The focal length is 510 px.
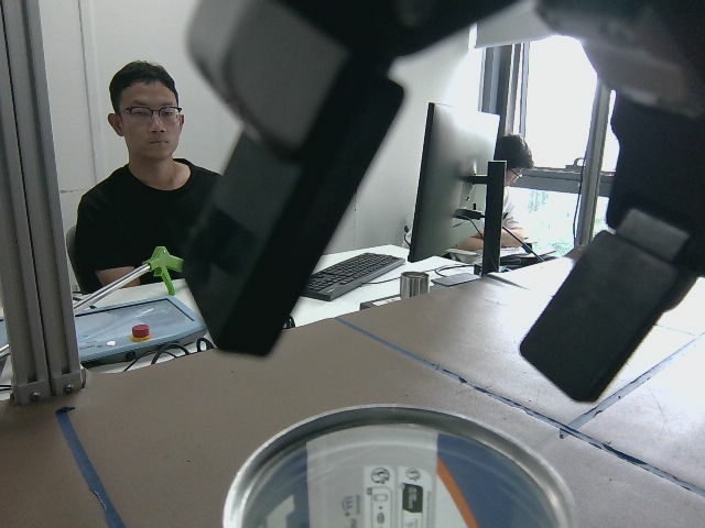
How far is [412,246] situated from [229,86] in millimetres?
935

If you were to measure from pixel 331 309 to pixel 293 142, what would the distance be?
1.06m

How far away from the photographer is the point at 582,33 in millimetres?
110

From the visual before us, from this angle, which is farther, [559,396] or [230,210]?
[559,396]

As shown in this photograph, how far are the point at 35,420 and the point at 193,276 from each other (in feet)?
1.60

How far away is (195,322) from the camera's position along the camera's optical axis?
0.98 m

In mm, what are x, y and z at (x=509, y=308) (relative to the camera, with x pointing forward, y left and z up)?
(902, -275, -73)

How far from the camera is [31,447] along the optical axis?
0.47 meters

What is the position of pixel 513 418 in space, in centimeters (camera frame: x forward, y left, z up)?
(54.3, -17.0, -16.1)

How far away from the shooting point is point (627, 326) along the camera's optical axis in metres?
0.15

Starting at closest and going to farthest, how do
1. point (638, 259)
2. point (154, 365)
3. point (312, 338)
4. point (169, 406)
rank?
point (638, 259)
point (169, 406)
point (154, 365)
point (312, 338)

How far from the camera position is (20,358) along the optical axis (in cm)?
52.7

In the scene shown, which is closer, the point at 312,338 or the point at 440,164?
the point at 312,338

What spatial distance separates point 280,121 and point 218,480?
40.7cm

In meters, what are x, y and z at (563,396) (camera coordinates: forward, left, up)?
(0.593, -0.243, -0.150)

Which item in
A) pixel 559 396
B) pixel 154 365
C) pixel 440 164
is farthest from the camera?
pixel 440 164

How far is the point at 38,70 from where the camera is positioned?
1.579ft

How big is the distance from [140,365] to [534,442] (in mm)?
640

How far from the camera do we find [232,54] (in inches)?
4.13

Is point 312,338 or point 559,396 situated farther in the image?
point 312,338

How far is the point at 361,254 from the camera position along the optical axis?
1.60m

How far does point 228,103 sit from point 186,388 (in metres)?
0.54

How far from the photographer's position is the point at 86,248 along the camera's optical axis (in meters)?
1.35
